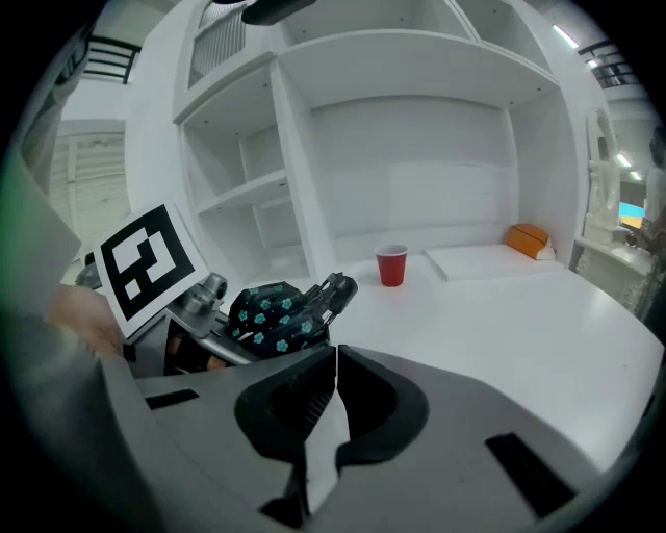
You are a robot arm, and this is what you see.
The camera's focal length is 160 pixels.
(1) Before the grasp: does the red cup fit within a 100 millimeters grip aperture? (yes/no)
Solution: Yes.
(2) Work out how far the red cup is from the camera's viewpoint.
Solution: 308 millimeters.
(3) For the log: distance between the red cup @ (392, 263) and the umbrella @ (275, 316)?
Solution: 262 millimeters.
